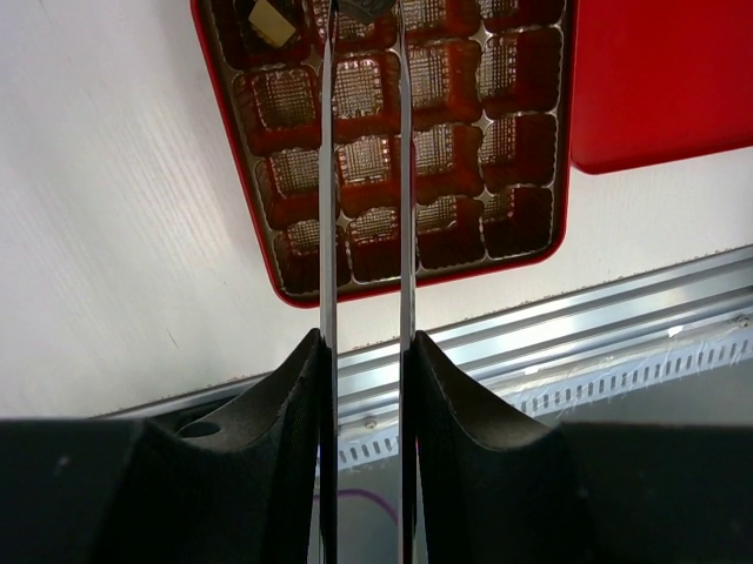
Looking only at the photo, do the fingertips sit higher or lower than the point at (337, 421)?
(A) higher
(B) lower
A
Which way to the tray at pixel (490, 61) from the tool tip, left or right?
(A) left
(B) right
B
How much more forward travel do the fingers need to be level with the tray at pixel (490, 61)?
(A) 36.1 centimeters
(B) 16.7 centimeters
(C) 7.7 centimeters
B
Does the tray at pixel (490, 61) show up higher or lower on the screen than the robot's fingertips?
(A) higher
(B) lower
A
